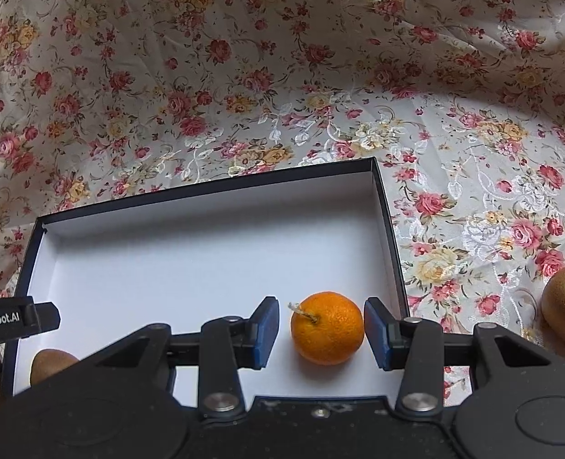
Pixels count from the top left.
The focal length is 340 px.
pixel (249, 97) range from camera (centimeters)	34.3
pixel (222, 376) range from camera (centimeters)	6.7
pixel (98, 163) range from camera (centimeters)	34.2
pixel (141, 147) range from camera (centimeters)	34.9
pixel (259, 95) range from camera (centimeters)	34.2
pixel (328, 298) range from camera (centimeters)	18.3
